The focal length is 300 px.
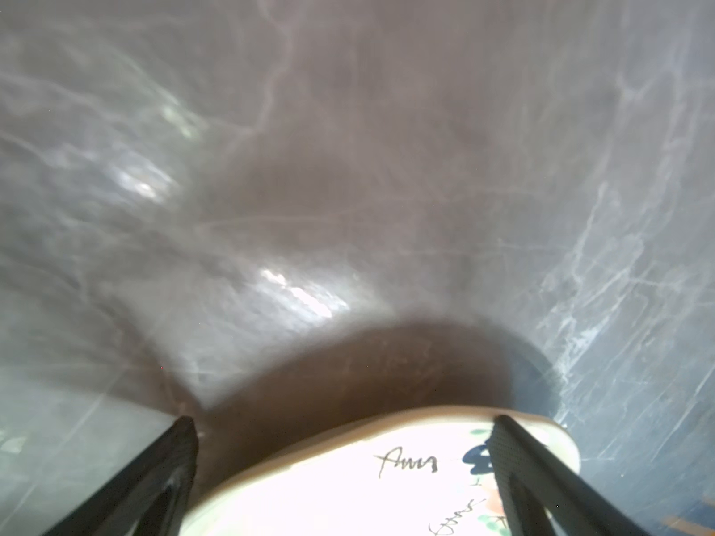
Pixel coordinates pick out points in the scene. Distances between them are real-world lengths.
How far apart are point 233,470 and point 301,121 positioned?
12.3 centimetres

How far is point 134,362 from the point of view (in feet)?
0.27

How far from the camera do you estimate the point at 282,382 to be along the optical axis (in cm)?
9.9

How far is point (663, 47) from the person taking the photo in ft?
0.24

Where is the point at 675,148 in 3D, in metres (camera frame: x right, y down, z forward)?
(0.090, -0.032, 0.088)

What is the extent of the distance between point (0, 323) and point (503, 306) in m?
0.14

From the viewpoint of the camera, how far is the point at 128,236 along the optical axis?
64mm

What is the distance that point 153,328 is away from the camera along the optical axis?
0.253 feet

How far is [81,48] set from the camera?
47mm

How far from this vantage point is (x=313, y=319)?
0.289 feet

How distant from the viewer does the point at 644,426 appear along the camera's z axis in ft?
0.65

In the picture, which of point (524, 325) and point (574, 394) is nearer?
point (524, 325)

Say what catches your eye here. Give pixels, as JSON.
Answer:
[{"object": "floral plate", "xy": [322, 501]}]

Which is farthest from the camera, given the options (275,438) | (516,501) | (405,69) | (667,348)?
(667,348)

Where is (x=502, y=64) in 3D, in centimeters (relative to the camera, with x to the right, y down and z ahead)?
(3.1, -4.1, 6.5)

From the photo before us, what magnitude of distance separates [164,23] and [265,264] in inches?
1.85

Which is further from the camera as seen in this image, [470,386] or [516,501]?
[470,386]

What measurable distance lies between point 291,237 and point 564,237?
0.08 m
